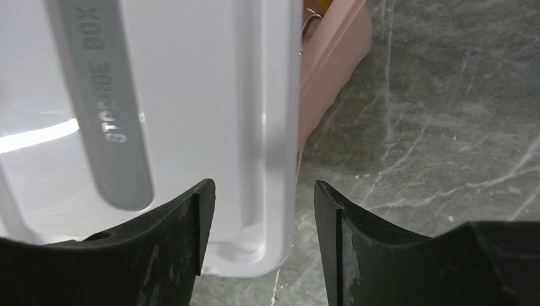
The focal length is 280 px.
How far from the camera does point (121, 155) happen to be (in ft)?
0.565

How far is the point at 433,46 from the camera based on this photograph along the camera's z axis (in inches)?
9.96

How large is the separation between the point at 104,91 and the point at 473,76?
0.286 metres

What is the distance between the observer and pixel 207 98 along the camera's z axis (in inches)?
6.16

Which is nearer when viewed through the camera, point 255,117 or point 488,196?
point 255,117

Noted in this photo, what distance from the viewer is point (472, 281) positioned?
0.036 metres

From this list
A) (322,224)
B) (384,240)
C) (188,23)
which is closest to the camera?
(384,240)

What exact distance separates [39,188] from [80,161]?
0.037m

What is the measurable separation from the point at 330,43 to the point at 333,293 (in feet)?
0.424

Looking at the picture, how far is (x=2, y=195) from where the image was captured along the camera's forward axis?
0.179 metres

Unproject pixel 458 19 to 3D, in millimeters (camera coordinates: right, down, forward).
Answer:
(163, -117, 242)

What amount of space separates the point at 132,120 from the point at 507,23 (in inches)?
11.69

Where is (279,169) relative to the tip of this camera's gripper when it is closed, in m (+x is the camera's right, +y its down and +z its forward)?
(0.009, -0.008, 0.016)

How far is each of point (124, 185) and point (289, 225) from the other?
0.111 m

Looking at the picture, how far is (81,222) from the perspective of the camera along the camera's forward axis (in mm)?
189

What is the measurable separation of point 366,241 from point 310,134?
25.2 cm

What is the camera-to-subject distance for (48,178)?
177 millimetres

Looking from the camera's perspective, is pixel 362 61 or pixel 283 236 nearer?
pixel 283 236

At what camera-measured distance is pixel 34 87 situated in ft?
0.518

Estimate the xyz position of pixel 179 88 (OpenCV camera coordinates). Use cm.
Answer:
(-5.4, -3.5, 15.6)

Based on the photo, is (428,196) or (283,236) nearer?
(283,236)

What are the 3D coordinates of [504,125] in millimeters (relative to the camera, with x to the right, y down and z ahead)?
(194, -22, 231)

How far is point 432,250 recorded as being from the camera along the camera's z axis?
44mm

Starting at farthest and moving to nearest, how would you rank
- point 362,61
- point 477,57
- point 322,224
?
point 362,61
point 477,57
point 322,224

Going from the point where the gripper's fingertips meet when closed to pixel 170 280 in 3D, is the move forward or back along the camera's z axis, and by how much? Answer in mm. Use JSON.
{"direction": "back", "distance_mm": 63}

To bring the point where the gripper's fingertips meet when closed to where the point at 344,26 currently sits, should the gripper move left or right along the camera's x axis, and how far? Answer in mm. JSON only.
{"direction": "right", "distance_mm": 46}

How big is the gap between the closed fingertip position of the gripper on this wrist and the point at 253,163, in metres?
0.024
